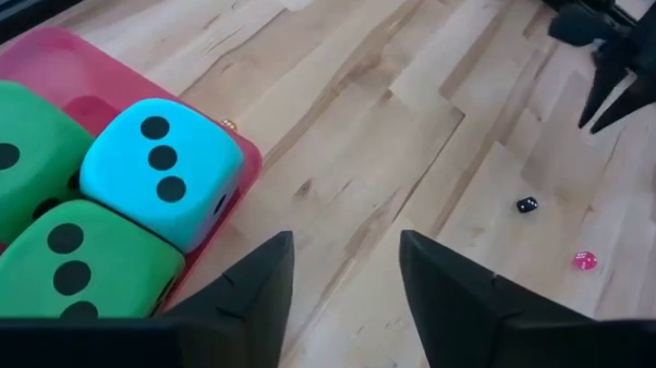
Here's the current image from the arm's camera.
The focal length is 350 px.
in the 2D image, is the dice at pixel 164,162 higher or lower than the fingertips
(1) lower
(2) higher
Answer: 2
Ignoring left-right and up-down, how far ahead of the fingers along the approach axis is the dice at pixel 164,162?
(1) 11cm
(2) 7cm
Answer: 1
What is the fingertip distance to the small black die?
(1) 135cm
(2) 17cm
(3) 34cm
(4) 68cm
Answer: 3
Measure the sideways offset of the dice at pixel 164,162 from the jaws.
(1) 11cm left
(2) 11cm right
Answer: 1
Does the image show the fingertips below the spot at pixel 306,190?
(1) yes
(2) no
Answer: 1
